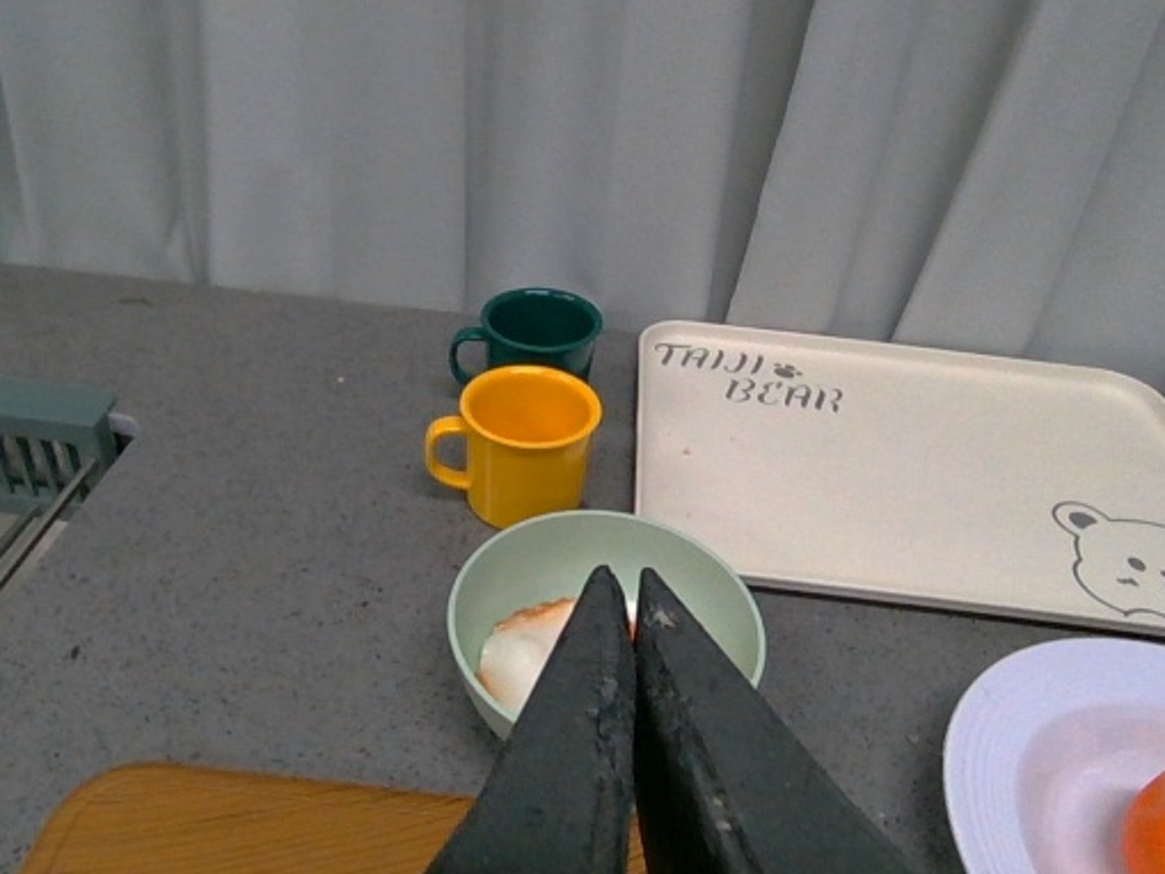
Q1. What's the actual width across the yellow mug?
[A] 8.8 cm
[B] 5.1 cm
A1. A

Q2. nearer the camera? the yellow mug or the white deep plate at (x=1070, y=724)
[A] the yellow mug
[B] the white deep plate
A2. B

